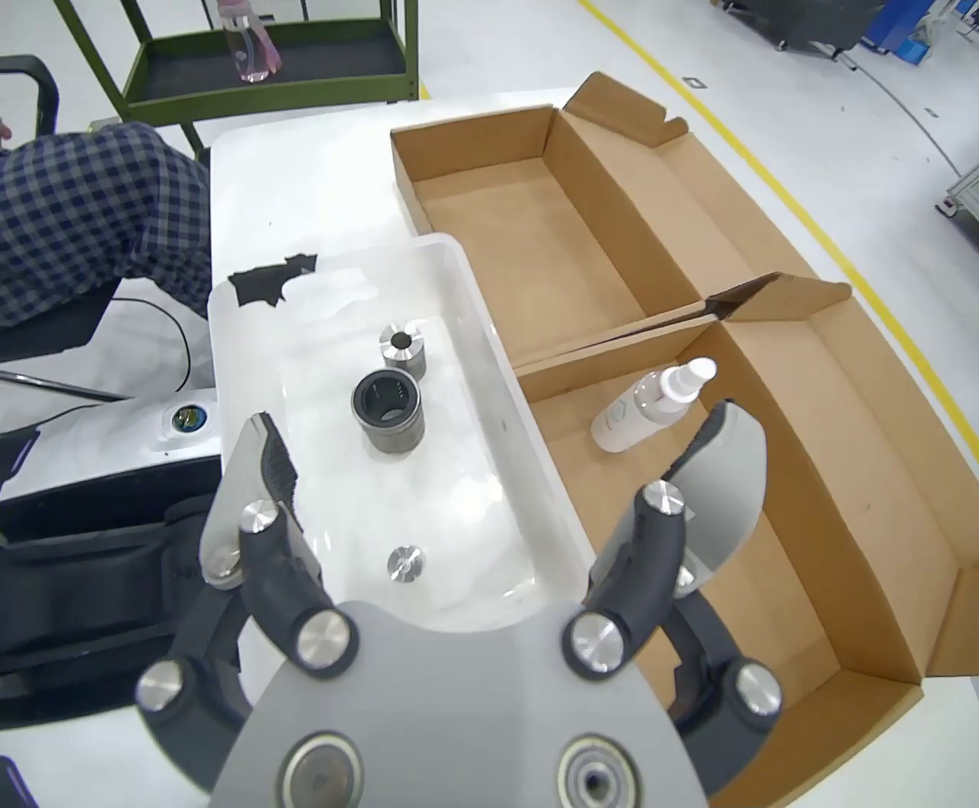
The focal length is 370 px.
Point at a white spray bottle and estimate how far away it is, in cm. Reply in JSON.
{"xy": [646, 406], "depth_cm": 25.1}
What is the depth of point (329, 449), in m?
0.32
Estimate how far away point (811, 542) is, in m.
0.28
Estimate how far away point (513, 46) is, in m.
1.72
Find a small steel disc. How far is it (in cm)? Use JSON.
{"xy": [404, 563], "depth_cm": 25.3}
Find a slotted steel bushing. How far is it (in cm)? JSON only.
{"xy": [404, 350], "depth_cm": 30.9}
